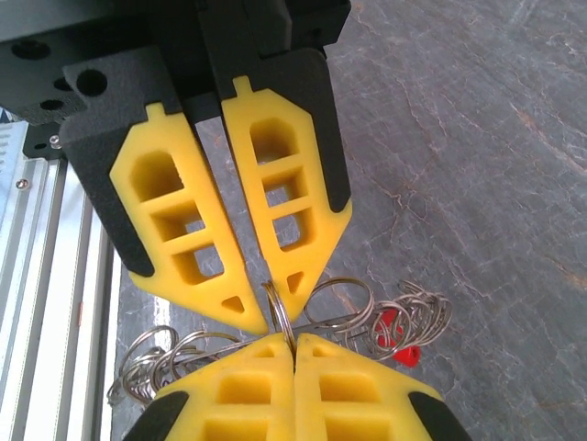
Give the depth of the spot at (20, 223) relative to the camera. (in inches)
12.4 inches
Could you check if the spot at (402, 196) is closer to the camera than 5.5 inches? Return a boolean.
false
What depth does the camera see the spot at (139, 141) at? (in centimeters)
8.1 centimeters
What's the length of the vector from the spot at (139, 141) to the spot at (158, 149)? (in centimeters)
0.4 centimeters
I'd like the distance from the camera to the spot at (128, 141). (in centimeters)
8.0 centimeters
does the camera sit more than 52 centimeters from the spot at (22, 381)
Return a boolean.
false
